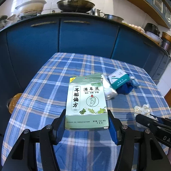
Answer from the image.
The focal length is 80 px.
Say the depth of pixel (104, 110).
Approximately 10.1 cm
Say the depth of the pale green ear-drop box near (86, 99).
Approximately 11.3 cm
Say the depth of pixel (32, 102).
Approximately 17.4 cm
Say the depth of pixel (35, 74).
Approximately 51.2 cm
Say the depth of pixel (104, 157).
Approximately 10.4 cm
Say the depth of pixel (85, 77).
Approximately 14.4 cm
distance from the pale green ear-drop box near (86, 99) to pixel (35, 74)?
Approximately 55.3 cm
